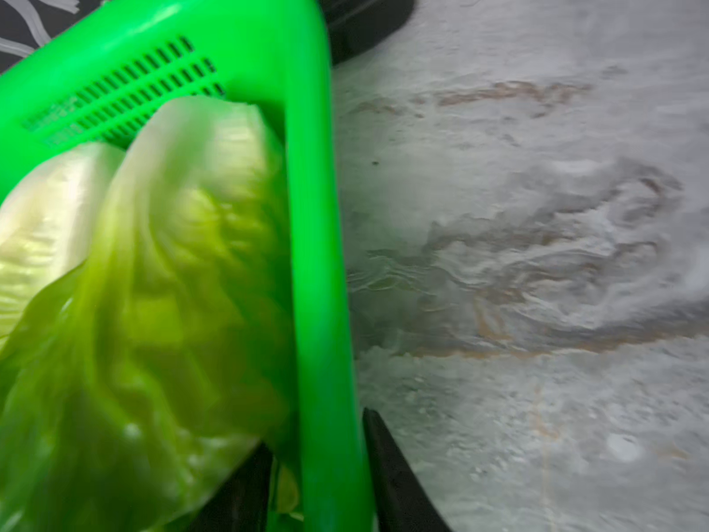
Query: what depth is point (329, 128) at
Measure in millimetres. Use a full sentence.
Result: From the lens, point (329, 128) is about 96 mm away.
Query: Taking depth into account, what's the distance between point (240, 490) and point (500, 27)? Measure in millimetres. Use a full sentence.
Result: The actual distance between point (240, 490) and point (500, 27) is close to 239 mm.
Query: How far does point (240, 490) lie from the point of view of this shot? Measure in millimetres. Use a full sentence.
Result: Seen from the camera, point (240, 490) lies at a depth of 63 mm.
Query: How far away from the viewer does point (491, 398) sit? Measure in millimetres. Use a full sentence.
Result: Point (491, 398) is at a depth of 150 mm.
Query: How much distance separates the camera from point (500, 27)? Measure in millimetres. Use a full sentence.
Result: The estimated depth of point (500, 27) from the camera is 183 mm.
